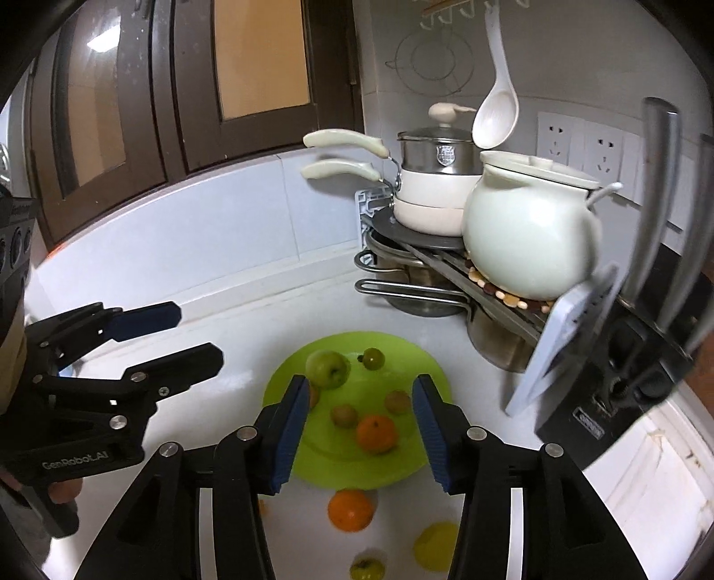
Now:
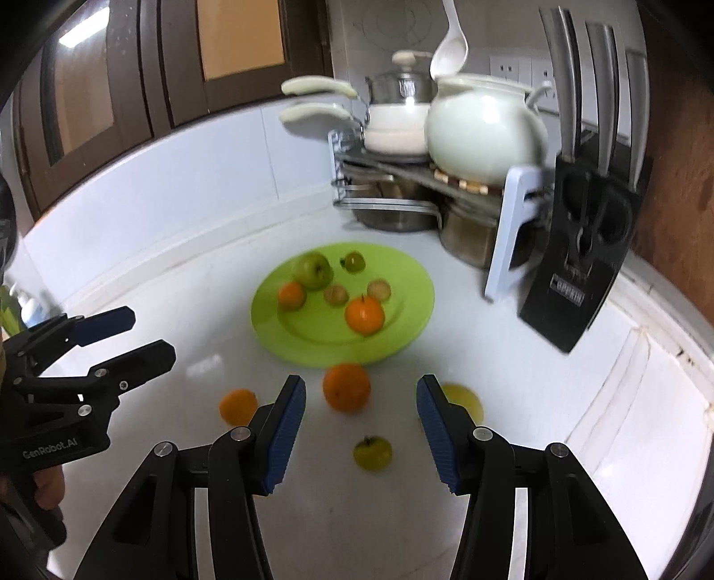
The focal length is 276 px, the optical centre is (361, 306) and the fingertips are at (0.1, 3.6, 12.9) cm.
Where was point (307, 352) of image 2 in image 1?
[314, 464]
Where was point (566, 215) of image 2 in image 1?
[607, 359]
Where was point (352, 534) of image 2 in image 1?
out of view
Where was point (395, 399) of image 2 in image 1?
[395, 521]
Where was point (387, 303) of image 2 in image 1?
[400, 419]
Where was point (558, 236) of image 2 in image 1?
[592, 369]
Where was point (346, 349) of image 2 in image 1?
[353, 467]
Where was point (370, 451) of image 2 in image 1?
[364, 572]
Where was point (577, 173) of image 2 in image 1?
[633, 330]
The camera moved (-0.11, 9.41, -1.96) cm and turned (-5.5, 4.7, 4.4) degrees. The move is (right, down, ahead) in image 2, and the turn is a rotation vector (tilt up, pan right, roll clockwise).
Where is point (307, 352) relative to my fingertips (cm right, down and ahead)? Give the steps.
Same point in image 1: (314, 464)
Lens distortion: too large to triangulate
Depth by eye ≈ 27.2 cm
Right of the camera ≈ -5.5 cm
Down from the camera ≈ 4.6 cm
Offset = (right, down, depth) - fingertips = (-5.5, 4.6, 27.2) - (0.1, 3.6, 12.9) = (-5.6, 1.0, 14.3) cm
Between the fingers? no
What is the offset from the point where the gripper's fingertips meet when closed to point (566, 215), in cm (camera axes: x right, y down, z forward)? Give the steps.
Same point in image 1: (607, 359)
Lens distortion: too large to triangulate
Depth by eye ≈ 19.1 cm
Right of the camera ≈ 18.8 cm
Down from the camera ≈ -8.4 cm
Offset = (right, down, depth) - fingertips = (18.8, -8.4, 19.1) - (0.1, 3.6, 12.9) = (18.7, -12.0, 6.2) cm
Between the fingers? no
